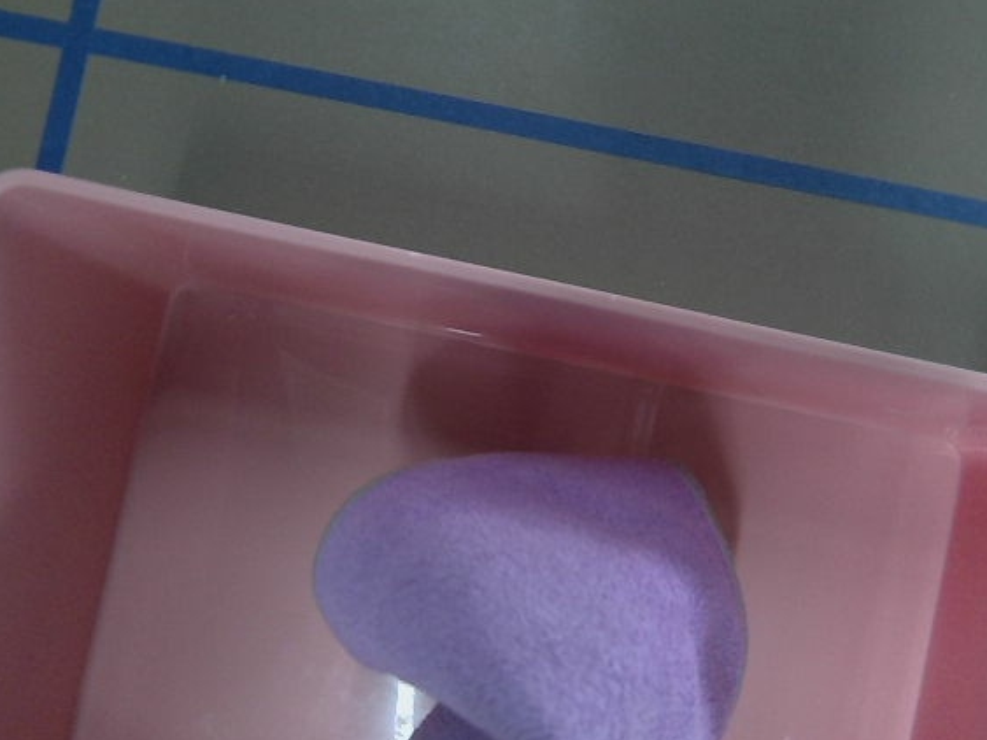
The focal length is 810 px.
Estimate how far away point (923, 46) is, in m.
0.313
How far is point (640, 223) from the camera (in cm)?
30.8
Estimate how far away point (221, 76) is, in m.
0.307
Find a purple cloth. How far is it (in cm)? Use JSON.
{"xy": [554, 595], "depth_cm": 19.7}
